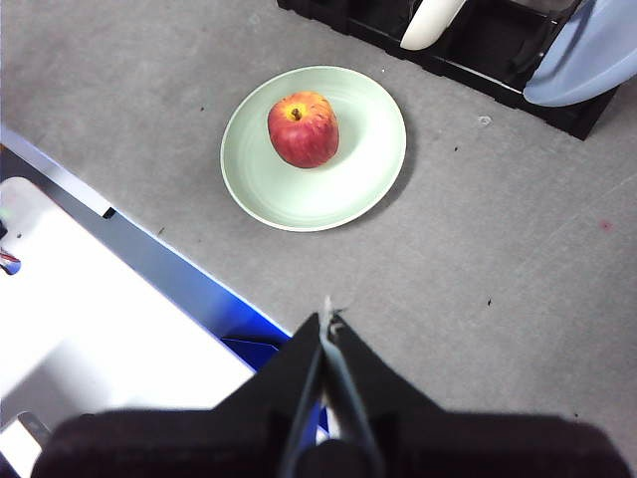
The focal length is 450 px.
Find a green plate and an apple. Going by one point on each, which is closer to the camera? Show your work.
Green plate: at (368, 164), depth ~ 47.5 cm
Apple: at (304, 128), depth ~ 42.9 cm
Compare the depths: 42.9 < 47.5
Closer: apple
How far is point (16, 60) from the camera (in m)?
0.613
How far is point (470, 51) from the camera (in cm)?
50.6
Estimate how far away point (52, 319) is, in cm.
46.9
